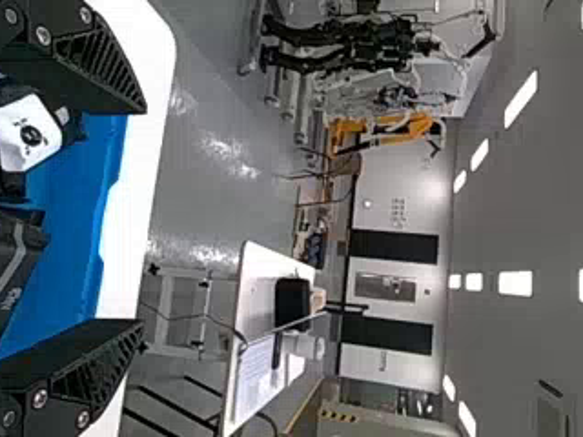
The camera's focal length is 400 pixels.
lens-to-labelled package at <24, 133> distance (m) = 0.33
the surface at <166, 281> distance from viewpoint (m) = 1.43
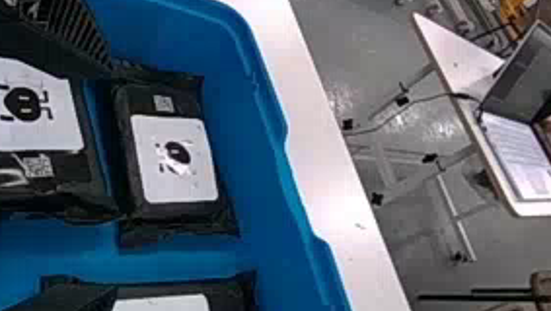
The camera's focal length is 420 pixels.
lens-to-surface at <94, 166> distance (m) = 0.26
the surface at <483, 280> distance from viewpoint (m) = 2.19
